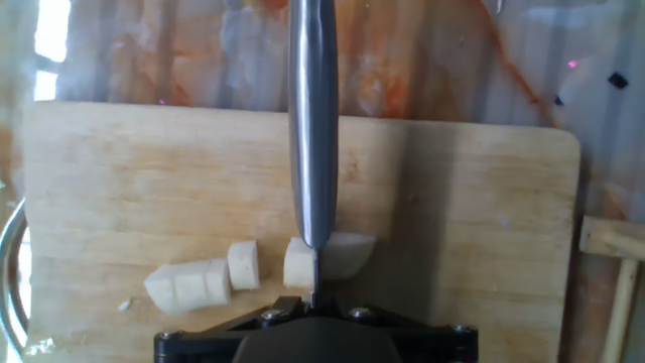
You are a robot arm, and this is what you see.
Relative to the camera, the surface at (629, 72) sits at a depth of 0.275 m.
The depth of the surface at (285, 245) is 0.276 m.
The surface at (542, 161) appears at a camera distance of 0.264 m.
